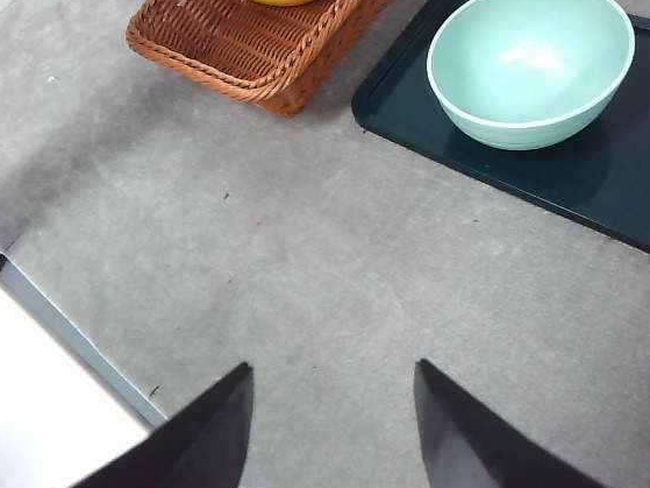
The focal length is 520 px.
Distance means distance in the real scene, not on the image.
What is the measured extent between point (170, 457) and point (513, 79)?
37.4 cm

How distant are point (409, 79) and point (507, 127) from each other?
134mm

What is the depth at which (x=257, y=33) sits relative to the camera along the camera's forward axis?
49.3 centimetres

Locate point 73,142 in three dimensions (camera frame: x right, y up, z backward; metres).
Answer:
(-0.244, 0.098, -0.517)

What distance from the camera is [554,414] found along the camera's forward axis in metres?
0.284

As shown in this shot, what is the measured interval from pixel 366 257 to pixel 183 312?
0.143 meters

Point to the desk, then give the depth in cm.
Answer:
(299, 288), 36.7 cm

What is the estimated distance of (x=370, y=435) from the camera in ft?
1.013

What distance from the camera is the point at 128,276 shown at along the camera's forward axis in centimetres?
42.1

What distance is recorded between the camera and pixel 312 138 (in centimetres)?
42.7

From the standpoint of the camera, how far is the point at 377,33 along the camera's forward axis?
17.95 inches

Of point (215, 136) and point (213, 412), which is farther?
point (215, 136)

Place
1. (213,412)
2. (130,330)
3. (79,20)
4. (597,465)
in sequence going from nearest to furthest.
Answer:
(213,412), (597,465), (130,330), (79,20)

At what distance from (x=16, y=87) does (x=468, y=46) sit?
49.5 cm

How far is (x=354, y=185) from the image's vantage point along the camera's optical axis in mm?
393

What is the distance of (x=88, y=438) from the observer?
36.6cm

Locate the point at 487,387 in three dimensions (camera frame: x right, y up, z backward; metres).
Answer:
(0.094, -0.083, -0.301)

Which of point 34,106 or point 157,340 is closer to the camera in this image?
point 157,340
